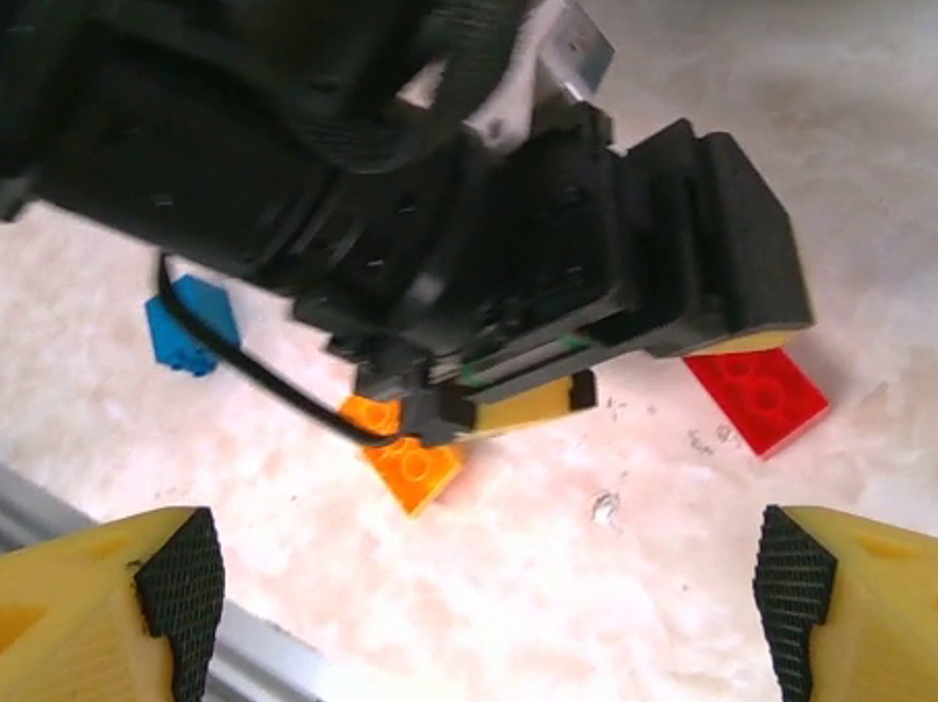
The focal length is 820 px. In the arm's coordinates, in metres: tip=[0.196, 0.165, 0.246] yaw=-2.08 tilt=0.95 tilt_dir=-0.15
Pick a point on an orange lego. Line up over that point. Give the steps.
Orange lego: pixel (414, 463)
Going straight down, the gripper lands at: (778, 579)
Offset right in the image ≈ -0.140 m
Offset up in the image ≈ 0.047 m
Image right, in the arm's axes = (cos(yaw), sin(yaw)) = (cos(-2.08), sin(-2.08)) = (-0.487, -0.873)
Image up, in the arm's axes = (-sin(yaw), cos(yaw)) = (0.873, -0.487)
Move = offset right × image right + offset up × image up = -0.140 × (-0.487, -0.873) + 0.047 × (0.873, -0.487) = (0.109, 0.099) m
Goal = tip + move = (0.196, 0.165) + (0.109, 0.099) = (0.305, 0.264) m
Length of the move = √(0.109² + 0.099²) = 0.147 m
Lined up before moving (within 0.02 m)? 0.147 ≥ 0.02, so no
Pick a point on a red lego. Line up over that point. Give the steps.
Red lego: pixel (759, 397)
Going straight down, the gripper lands at: (778, 579)
Offset right in the image ≈ 0.005 m (measured in the arm's xy plane; from this camera angle, the point appears left of the landing spot)
Offset up in the image ≈ 0.061 m
Image right, in the arm's axes = (cos(yaw), sin(yaw)) = (cos(-2.08), sin(-2.08)) = (-0.487, -0.873)
Image up, in the arm's axes = (-sin(yaw), cos(yaw)) = (0.873, -0.487)
Move = offset right × image right + offset up × image up = 0.005 × (-0.487, -0.873) + 0.061 × (0.873, -0.487) = (0.051, -0.034) m
Goal = tip + move = (0.196, 0.165) + (0.051, -0.034) = (0.247, 0.131) m
Length of the move = √(0.051² + (-0.034)²) = 0.061 m
Lined up before moving (within 0.02 m)? 0.061 ≥ 0.02, so no
